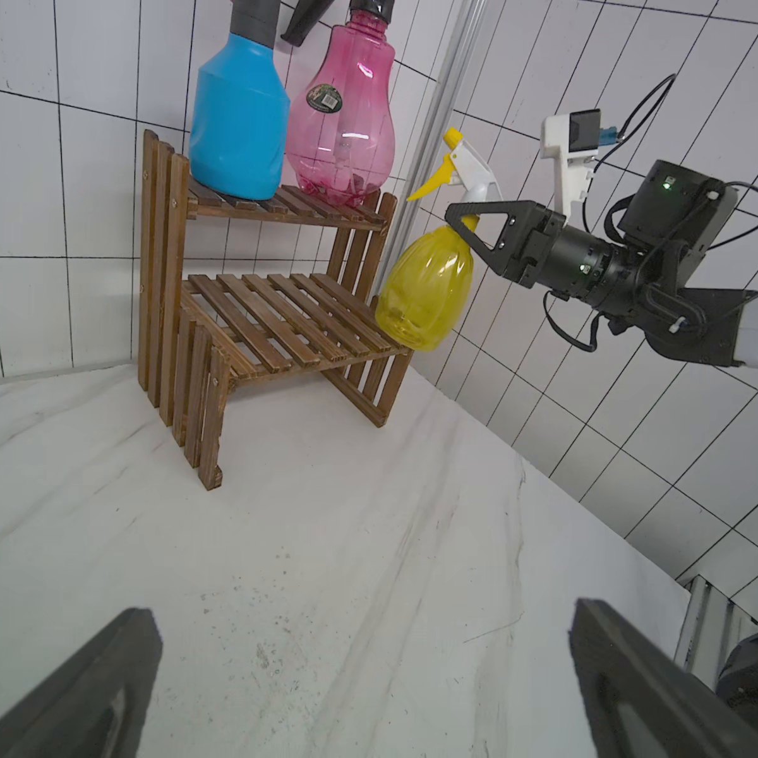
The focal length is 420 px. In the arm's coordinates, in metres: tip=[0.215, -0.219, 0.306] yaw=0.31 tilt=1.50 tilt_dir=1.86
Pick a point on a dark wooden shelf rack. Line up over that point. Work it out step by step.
Dark wooden shelf rack: at (231, 330)
Going straight down, the gripper lands: below the image
Error right in the image ≈ -0.091 m
Error up in the image ≈ 0.376 m
Image right, in the arm's axes = (cos(yaw), sin(yaw)) = (cos(0.31), sin(0.31)) = (0.952, 0.305)
Image up, in the arm's axes = (-sin(yaw), cos(yaw)) = (-0.305, 0.952)
Move = error right * image right + error up * image up = -0.091 * (0.952, 0.305) + 0.376 * (-0.305, 0.952) = (-0.201, 0.330) m
Target = tip + move = (0.215, -0.219) + (-0.201, 0.330) = (0.014, 0.111) m
Distance to move = sqrt((-0.201)^2 + 0.330^2) = 0.386 m
Lined up already (within 0.02 m)? 0.386 >= 0.02, so no
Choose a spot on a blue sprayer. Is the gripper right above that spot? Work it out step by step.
Blue sprayer: at (239, 124)
Going straight down, the gripper lands: below the image
Error right in the image ≈ -0.122 m
Error up in the image ≈ 0.403 m
Image right, in the arm's axes = (cos(yaw), sin(yaw)) = (cos(0.31), sin(0.31)) = (0.952, 0.305)
Image up, in the arm's axes = (-sin(yaw), cos(yaw)) = (-0.305, 0.952)
Move = error right * image right + error up * image up = -0.122 * (0.952, 0.305) + 0.403 * (-0.305, 0.952) = (-0.239, 0.346) m
Target = tip + move = (0.215, -0.219) + (-0.239, 0.346) = (-0.024, 0.127) m
Distance to move = sqrt((-0.239)^2 + 0.346^2) = 0.421 m
Lined up (within 0.02 m)? 0.421 >= 0.02, so no
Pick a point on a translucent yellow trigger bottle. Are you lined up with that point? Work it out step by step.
Translucent yellow trigger bottle: at (424, 293)
Going straight down, the gripper lands: below the image
Error right in the image ≈ 0.080 m
Error up in the image ≈ 0.316 m
Image right, in the arm's axes = (cos(yaw), sin(yaw)) = (cos(0.31), sin(0.31)) = (0.952, 0.305)
Image up, in the arm's axes = (-sin(yaw), cos(yaw)) = (-0.305, 0.952)
Move = error right * image right + error up * image up = 0.080 * (0.952, 0.305) + 0.316 * (-0.305, 0.952) = (-0.020, 0.325) m
Target = tip + move = (0.215, -0.219) + (-0.020, 0.325) = (0.195, 0.106) m
Distance to move = sqrt((-0.020)^2 + 0.325^2) = 0.326 m
Lined up (within 0.02 m)? 0.326 >= 0.02, so no
